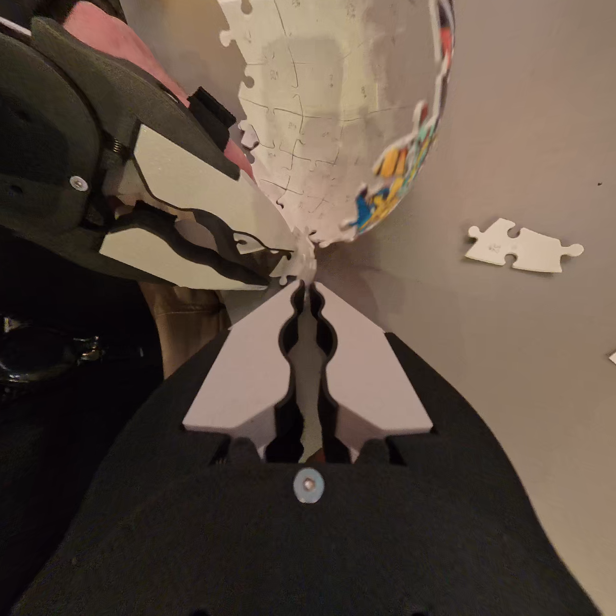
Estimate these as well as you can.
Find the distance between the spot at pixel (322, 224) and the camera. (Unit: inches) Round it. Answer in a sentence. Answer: The z-distance from the camera to the spot at pixel (322, 224) is 7 in.
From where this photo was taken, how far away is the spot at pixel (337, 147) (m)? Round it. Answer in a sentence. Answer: Along the camera's viewing axis, the spot at pixel (337, 147) is 0.15 m out.
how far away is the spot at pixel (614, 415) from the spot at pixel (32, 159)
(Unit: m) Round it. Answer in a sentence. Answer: The direct distance between the spot at pixel (32, 159) and the spot at pixel (614, 415) works out to 0.26 m.
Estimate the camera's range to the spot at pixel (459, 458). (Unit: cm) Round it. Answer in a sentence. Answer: The distance between the lens and the spot at pixel (459, 458) is 6 cm.
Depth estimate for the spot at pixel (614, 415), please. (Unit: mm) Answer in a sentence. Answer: Measured from the camera, the spot at pixel (614, 415) is 113 mm away.
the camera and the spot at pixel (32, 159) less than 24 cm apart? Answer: yes
